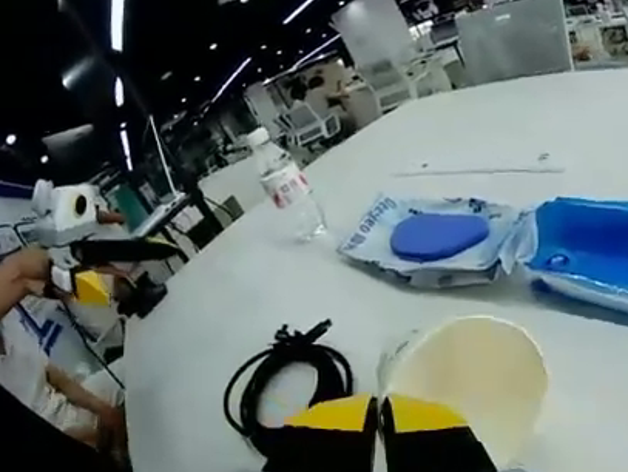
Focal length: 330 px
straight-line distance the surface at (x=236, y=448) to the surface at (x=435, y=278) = 9.6 inches
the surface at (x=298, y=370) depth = 11.6 inches
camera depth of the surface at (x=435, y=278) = 10.9 inches
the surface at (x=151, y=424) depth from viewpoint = 13.3 inches
